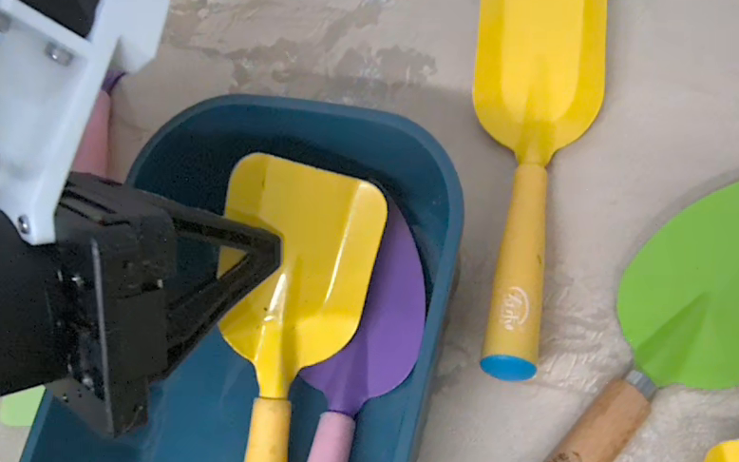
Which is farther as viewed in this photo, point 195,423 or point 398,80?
point 398,80

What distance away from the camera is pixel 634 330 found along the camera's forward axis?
291 mm

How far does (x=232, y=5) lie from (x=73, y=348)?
291 mm

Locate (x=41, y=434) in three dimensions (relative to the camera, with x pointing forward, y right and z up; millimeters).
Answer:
(284, -141, -84)

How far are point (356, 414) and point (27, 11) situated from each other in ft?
0.646

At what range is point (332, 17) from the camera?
0.422 meters

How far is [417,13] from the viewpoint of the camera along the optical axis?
0.406 metres

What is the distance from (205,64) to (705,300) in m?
0.324

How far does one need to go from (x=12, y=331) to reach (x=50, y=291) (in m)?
0.015

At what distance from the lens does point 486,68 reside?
36.0 cm

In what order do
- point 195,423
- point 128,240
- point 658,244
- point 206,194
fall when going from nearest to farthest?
point 128,240 < point 658,244 < point 195,423 < point 206,194

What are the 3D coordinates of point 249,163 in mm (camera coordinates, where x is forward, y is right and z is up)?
(313, -54, 27)

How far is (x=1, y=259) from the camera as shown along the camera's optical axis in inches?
8.00

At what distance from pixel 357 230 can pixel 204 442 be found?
13.3 centimetres

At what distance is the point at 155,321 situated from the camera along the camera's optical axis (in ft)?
0.707

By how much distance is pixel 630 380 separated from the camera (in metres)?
0.274

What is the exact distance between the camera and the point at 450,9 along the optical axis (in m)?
0.400

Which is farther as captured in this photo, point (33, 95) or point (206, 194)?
point (206, 194)

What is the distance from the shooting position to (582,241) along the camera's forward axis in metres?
0.320

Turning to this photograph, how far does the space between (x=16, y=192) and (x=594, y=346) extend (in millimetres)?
241

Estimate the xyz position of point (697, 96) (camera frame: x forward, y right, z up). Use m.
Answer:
(0.333, 0.173, 0.064)

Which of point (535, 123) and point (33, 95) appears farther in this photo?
point (535, 123)

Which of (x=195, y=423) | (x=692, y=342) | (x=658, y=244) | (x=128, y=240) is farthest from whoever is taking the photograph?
(x=195, y=423)
